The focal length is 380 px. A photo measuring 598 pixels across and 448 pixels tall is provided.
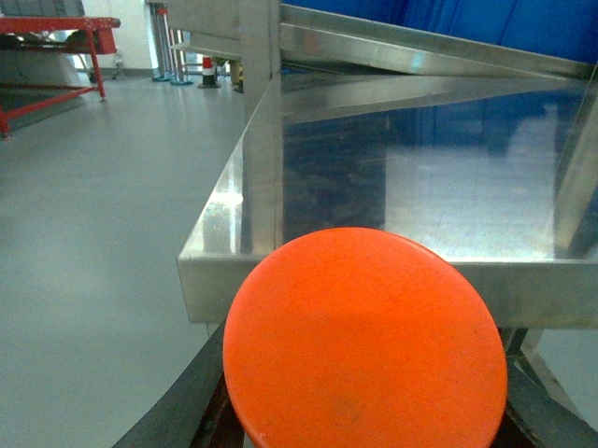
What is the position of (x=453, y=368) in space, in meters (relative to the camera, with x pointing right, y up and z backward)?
(0.025, -0.023, -0.062)

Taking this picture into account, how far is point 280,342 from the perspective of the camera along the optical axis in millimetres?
63

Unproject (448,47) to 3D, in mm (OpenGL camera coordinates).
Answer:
(260, 336, -673)

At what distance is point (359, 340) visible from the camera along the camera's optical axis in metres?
0.062

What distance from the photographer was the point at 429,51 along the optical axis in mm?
648

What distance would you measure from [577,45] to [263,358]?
35.83 inches

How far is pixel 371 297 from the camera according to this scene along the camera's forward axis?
0.212 ft

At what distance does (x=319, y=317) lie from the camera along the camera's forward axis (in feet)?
0.209

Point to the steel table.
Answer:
(421,187)

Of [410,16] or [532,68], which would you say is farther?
[410,16]

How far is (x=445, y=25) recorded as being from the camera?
705 millimetres

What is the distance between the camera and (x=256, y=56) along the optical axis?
0.636 m

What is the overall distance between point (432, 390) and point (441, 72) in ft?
2.343

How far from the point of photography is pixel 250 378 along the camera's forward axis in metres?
0.062

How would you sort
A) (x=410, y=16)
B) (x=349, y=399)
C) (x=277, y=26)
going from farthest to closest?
(x=410, y=16) > (x=277, y=26) > (x=349, y=399)

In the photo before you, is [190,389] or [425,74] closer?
[190,389]

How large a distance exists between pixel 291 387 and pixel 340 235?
0.028 metres

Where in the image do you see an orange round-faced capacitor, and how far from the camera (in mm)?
[365, 335], 62 mm
